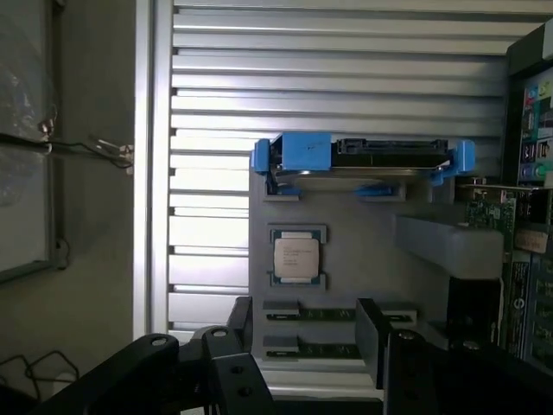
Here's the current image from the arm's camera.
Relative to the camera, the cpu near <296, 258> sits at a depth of 12.7 inches.
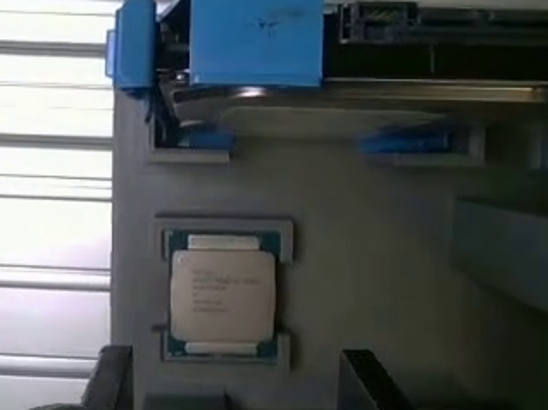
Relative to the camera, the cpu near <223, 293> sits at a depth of 10.9 inches.
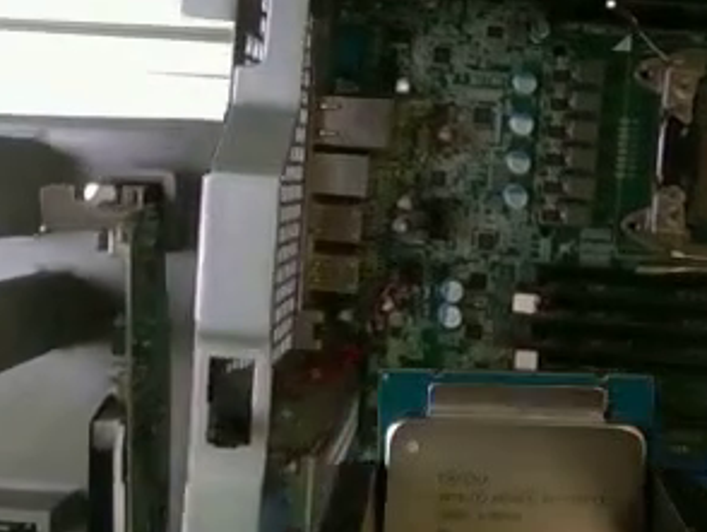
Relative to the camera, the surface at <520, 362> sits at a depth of 13.6 inches.
